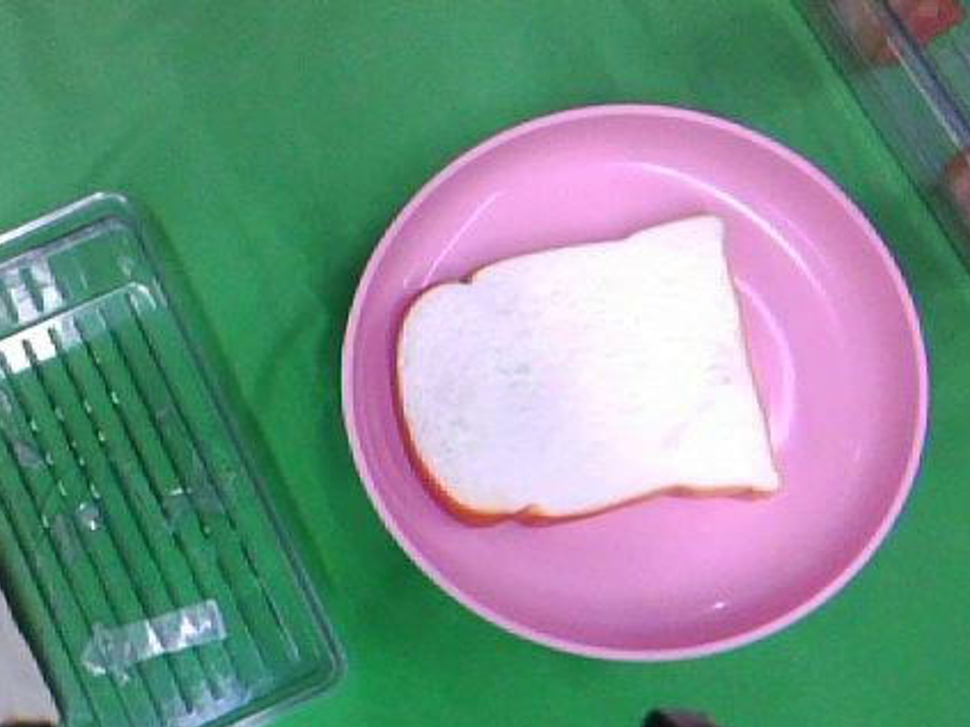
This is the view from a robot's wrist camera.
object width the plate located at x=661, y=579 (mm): 210
